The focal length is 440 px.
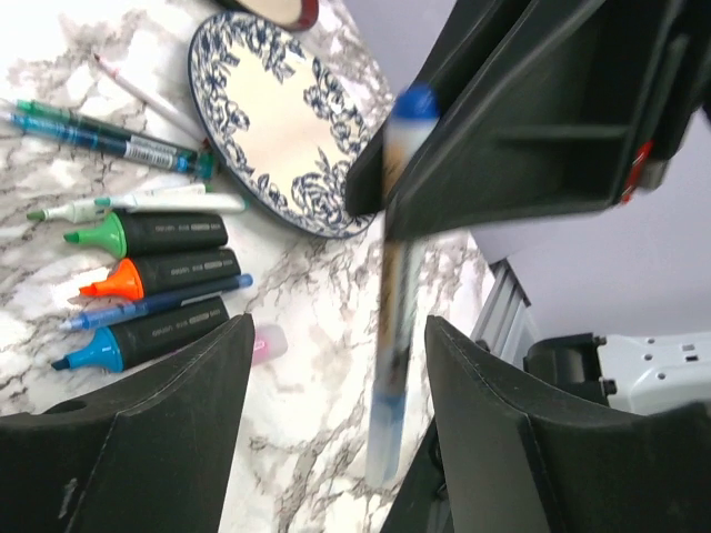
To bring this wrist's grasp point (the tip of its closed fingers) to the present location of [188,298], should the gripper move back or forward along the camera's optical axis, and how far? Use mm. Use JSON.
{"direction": "forward", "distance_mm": 103}

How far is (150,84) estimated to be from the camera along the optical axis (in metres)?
0.305

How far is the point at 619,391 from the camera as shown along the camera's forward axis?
0.355 meters

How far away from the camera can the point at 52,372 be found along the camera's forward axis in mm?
205

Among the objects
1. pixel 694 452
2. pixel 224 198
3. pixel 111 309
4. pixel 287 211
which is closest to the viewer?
pixel 694 452

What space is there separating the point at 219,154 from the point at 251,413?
176 millimetres

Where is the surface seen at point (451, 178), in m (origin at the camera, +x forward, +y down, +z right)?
(0.105, -0.023, 0.023)

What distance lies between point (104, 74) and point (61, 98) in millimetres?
39

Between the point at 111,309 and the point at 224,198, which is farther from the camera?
the point at 224,198

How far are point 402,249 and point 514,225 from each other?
61.4 centimetres

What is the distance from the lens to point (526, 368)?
42.5 centimetres

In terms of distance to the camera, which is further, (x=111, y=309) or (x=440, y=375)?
(x=111, y=309)

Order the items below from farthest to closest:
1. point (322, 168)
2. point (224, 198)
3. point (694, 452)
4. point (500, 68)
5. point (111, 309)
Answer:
1. point (322, 168)
2. point (224, 198)
3. point (111, 309)
4. point (500, 68)
5. point (694, 452)

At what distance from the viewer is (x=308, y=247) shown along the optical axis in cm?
37.4

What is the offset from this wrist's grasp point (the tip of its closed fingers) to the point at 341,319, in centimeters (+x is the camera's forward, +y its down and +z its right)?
(22.6, 2.2, -0.8)

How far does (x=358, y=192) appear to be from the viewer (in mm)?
115

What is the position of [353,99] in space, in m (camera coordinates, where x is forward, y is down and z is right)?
(0.525, -0.209, -0.006)

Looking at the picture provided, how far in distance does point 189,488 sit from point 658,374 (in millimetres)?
381

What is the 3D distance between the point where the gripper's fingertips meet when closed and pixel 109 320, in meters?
0.134

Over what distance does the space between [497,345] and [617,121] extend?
505mm

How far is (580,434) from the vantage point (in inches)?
1.80

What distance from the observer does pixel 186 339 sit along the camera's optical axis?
0.250m

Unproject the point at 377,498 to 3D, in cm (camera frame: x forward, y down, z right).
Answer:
(33.6, 17.6, 1.4)

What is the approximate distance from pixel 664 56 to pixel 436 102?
0.210ft

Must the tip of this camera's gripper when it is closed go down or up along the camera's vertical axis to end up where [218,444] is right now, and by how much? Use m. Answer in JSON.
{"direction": "down", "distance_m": 0.025}

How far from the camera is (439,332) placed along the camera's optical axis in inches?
4.98

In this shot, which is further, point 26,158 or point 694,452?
point 26,158
